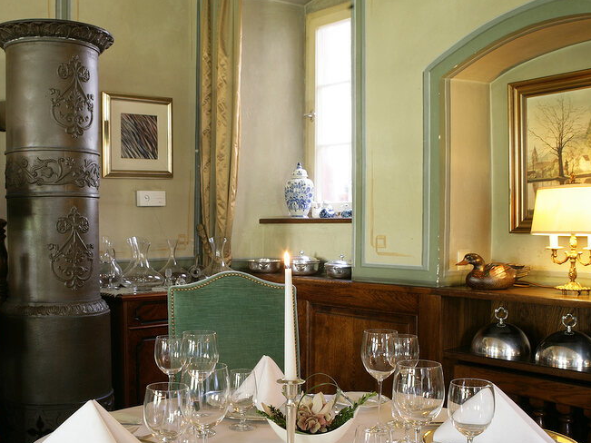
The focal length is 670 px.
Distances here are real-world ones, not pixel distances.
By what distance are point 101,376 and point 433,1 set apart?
225 centimetres

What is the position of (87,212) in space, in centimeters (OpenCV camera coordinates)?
(-94, -4, 294)

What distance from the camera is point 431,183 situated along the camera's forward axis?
3.08 metres

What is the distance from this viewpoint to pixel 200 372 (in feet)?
3.86

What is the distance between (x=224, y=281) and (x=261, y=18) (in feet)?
8.19

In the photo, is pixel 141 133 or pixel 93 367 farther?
pixel 141 133

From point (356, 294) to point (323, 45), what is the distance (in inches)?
71.3

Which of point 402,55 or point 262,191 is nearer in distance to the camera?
point 402,55

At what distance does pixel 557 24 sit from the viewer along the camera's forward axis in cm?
272

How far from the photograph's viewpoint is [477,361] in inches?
112

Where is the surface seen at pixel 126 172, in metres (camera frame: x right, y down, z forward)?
(-1.01, -0.29, 3.94)

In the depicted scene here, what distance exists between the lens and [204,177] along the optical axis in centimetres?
414

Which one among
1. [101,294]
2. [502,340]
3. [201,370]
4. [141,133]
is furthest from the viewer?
[141,133]

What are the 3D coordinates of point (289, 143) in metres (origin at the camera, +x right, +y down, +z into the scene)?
(-0.05, -0.50, 4.33)

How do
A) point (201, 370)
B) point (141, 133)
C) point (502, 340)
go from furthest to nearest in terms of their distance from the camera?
point (141, 133)
point (502, 340)
point (201, 370)

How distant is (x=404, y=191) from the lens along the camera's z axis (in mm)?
3180

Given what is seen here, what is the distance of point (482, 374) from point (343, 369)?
726 mm

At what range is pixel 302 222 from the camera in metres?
3.98

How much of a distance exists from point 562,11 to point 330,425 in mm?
1977

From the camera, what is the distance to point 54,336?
2798mm

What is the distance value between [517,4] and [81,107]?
1854 millimetres

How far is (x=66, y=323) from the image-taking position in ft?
9.26
